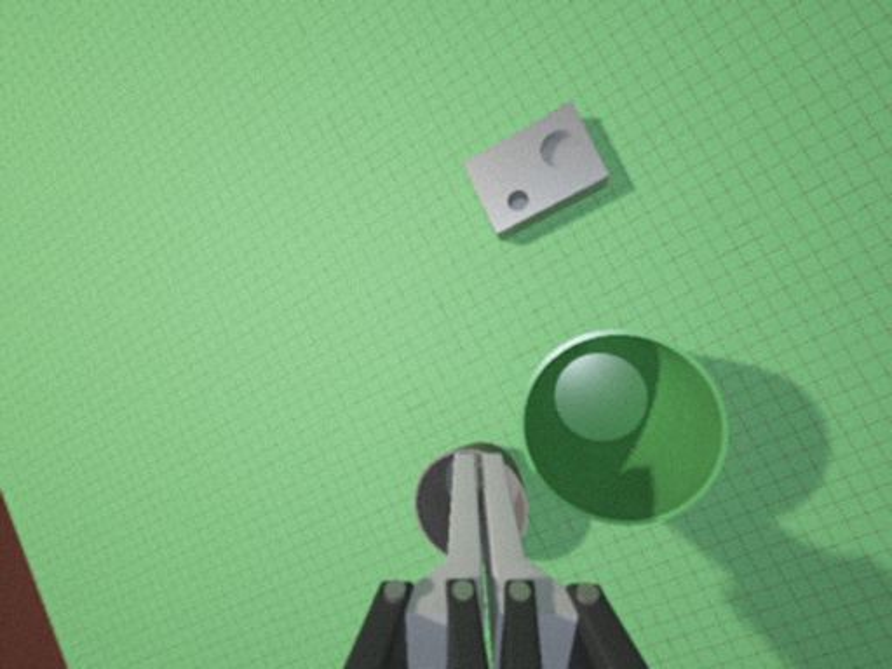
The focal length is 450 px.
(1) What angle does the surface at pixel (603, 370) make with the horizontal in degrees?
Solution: 0°
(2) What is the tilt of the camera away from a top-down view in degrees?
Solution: 14°
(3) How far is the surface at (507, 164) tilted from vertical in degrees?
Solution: 90°
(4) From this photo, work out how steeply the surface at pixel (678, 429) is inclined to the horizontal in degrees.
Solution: 81°
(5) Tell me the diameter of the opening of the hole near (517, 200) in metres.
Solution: 0.011 m
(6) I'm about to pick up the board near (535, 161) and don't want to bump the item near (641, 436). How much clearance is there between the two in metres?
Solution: 0.067 m
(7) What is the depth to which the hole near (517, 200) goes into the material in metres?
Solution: 0.016 m
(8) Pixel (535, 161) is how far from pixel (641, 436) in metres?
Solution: 0.146 m
